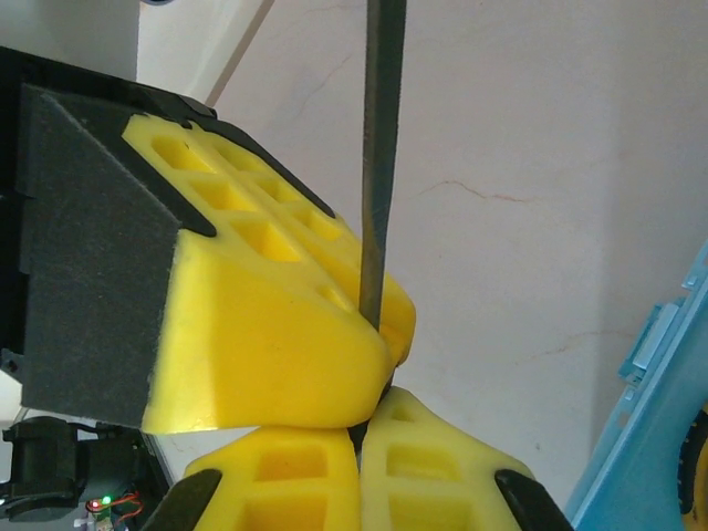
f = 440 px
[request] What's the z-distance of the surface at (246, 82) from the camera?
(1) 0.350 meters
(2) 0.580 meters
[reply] (2)
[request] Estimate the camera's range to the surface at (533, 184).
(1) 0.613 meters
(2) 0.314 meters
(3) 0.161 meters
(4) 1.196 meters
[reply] (2)
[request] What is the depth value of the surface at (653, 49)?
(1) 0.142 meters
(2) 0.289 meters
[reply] (2)
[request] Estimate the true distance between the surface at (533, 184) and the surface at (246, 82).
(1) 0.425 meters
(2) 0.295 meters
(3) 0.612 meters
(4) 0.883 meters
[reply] (1)
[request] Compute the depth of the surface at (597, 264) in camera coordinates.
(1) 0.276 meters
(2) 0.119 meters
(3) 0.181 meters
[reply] (1)
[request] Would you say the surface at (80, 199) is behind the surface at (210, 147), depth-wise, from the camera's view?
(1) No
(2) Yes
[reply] (1)
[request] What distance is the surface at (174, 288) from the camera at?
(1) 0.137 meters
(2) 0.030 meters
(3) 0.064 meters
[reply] (3)
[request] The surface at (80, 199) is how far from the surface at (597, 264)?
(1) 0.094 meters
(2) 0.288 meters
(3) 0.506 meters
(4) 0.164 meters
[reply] (2)
